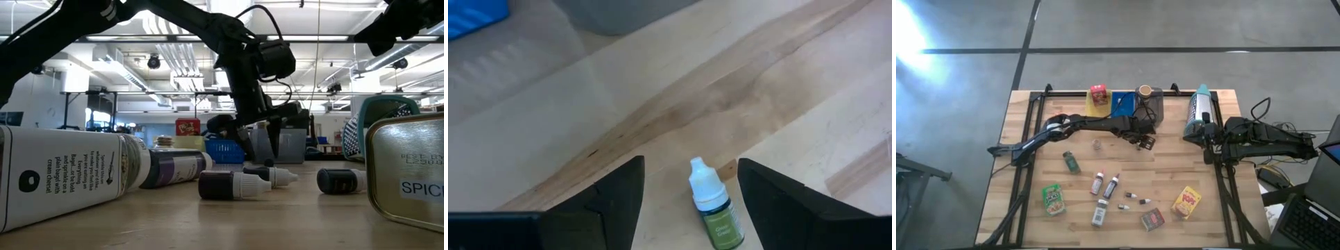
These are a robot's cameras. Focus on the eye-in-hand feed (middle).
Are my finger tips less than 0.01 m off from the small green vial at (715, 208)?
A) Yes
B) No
B)

